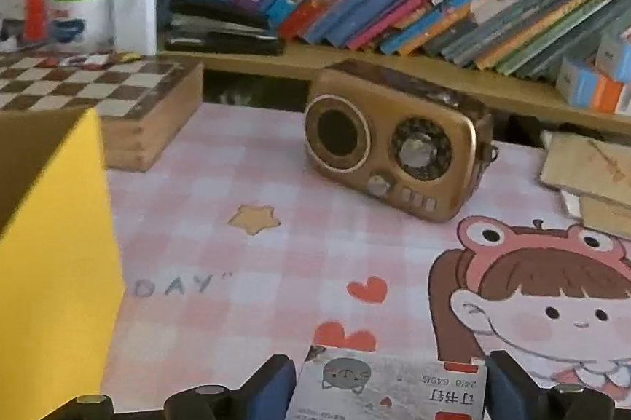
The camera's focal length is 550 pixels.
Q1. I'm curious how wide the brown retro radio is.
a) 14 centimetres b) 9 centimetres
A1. b

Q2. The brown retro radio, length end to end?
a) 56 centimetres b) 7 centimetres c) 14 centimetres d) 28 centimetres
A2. c

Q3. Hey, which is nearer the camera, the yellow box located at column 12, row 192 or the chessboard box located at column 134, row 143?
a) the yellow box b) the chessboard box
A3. a

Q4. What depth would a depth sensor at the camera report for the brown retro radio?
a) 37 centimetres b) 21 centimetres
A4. a

